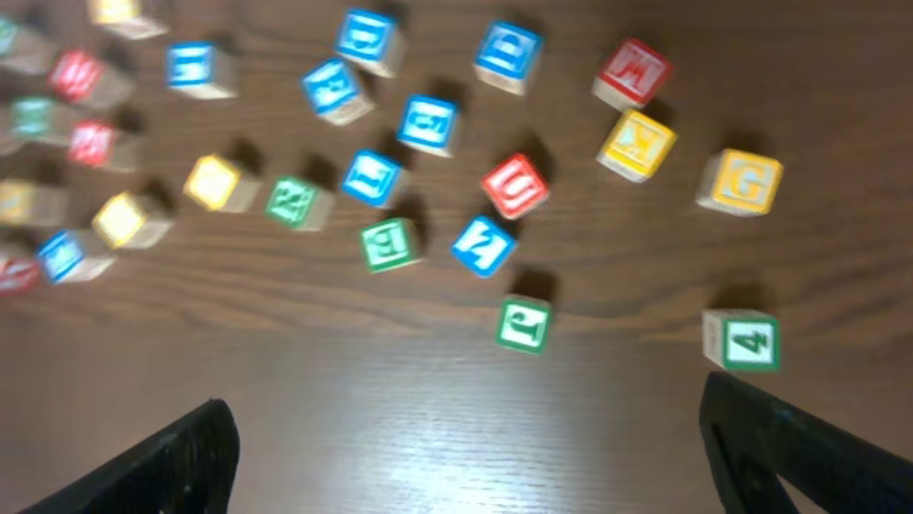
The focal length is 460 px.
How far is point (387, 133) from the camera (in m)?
0.334
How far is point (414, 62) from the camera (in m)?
0.329
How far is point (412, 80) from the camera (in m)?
0.329
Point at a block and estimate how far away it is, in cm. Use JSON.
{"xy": [736, 190], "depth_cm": 26.4}
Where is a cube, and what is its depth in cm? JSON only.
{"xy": [739, 329], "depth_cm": 26.5}
